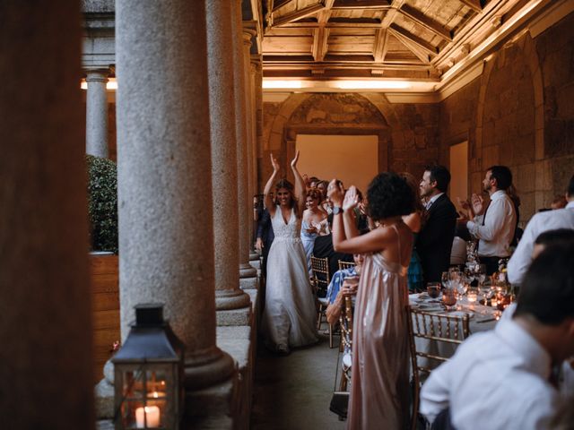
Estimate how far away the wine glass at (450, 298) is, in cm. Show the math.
Edge pixels: (449, 288), (449, 310)
Actual span ≈ 14.2 cm
Span in the image = 310 − 288 = 22 px
Focal length ≈ 560 px
Depth = focal length × actual span ÷ span in the image = 560 × 14.2 ÷ 22 = 361.5 cm
